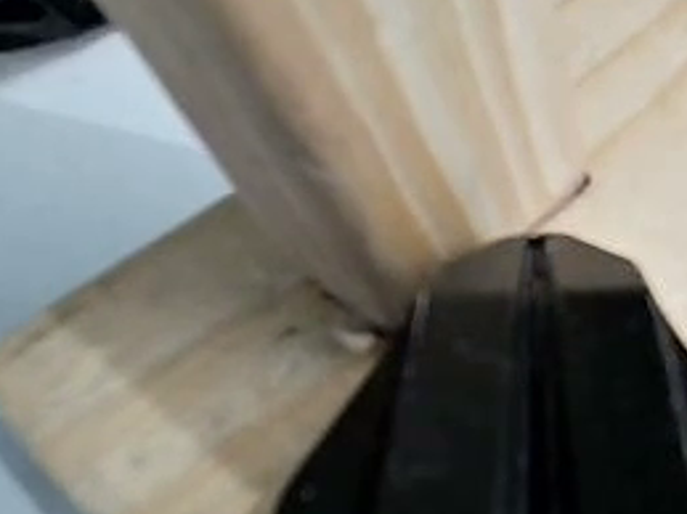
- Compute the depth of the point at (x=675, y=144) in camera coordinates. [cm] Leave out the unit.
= 10.9
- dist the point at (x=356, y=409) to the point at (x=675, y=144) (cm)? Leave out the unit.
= 6.6
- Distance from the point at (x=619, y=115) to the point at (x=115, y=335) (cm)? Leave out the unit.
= 7.4
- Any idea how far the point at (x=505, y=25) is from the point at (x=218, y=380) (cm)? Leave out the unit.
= 5.1
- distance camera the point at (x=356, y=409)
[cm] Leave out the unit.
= 7.2
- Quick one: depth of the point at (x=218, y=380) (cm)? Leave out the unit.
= 9.6
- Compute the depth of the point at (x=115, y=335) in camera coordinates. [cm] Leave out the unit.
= 10.3
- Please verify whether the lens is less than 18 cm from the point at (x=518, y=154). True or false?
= true
